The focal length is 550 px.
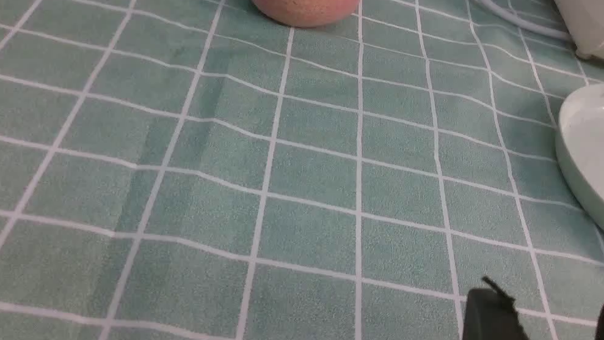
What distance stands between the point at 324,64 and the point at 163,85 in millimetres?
101

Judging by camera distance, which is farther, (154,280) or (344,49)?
(344,49)

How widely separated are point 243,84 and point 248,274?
0.388 feet

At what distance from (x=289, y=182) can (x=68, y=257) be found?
0.098 m

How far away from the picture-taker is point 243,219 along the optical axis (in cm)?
23.4

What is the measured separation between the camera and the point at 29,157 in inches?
8.82

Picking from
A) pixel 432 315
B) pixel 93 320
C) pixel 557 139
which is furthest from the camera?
pixel 557 139

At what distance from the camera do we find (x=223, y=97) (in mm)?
284

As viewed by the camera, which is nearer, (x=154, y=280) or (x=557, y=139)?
(x=154, y=280)

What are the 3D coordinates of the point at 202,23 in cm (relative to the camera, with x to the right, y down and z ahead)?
(-5.6, -8.3, 32.3)

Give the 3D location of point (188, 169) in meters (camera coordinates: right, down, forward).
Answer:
(-0.049, 0.000, 0.244)

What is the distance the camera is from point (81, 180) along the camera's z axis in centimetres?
22.4

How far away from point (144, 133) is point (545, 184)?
0.732 feet

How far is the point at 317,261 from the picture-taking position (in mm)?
230

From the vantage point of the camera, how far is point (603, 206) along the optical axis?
290 mm

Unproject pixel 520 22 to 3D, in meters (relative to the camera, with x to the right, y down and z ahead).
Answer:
(0.180, -0.122, 0.449)

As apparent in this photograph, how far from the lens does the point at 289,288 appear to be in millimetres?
217

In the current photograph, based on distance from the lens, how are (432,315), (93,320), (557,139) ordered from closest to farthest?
(93,320)
(432,315)
(557,139)

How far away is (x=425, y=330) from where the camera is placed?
0.223 metres

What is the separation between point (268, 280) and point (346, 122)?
0.377 feet

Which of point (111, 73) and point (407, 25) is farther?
point (407, 25)

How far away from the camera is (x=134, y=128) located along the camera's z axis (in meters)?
0.252

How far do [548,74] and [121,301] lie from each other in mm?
348
